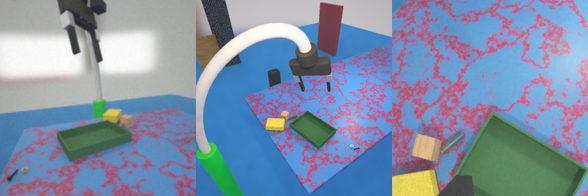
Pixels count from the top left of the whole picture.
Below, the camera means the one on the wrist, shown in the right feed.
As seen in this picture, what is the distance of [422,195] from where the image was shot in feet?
1.058

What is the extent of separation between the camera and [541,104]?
0.392 metres

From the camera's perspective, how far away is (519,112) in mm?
391

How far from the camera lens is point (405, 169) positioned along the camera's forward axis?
1.229ft

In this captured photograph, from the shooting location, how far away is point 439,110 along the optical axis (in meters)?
0.403

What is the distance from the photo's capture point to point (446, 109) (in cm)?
40.2

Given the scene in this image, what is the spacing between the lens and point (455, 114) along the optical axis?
398 mm

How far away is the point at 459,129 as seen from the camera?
38.9 centimetres

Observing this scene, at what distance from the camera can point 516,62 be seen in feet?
1.383

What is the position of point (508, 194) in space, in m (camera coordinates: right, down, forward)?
(0.027, 0.167, 0.345)

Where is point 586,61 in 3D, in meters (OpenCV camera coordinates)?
(0.200, -0.084, 0.415)
